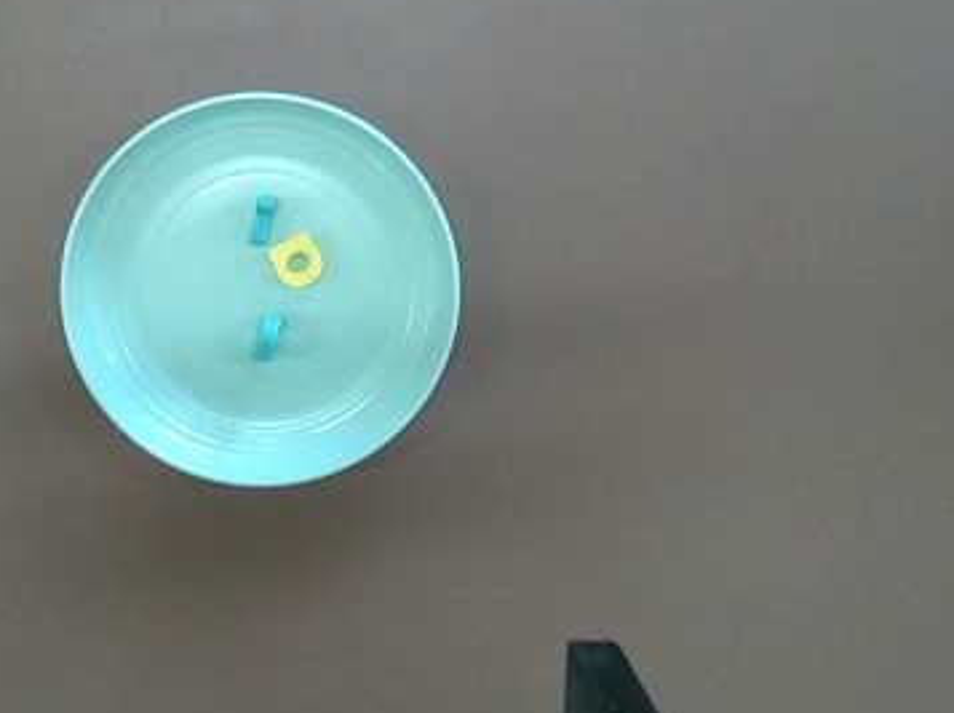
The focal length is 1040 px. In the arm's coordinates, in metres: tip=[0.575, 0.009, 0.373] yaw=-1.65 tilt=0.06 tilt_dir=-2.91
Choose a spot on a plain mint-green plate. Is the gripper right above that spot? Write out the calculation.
Plain mint-green plate: pixel (169, 289)
Where the gripper would land: (295, 288)
Offset right in the image ≈ -0.065 m
Offset up in the image ≈ 0.001 m
Image right, in the arm's axes = (cos(yaw), sin(yaw)) = (cos(-1.65), sin(-1.65)) = (-0.079, -0.997)
Image up, in the arm's axes = (-sin(yaw), cos(yaw)) = (0.997, -0.079)
Move = offset right · image right + offset up · image up = -0.065 · (-0.079, -0.997) + 0.001 · (0.997, -0.079) = (0.006, 0.065) m
Target = tip + move = (0.575, 0.009) + (0.006, 0.065) = (0.581, 0.074) m
Length of the move = √(0.006² + 0.065²) = 0.065 m
Lined up (within 0.02 m)? 0.065 ≥ 0.02, so no
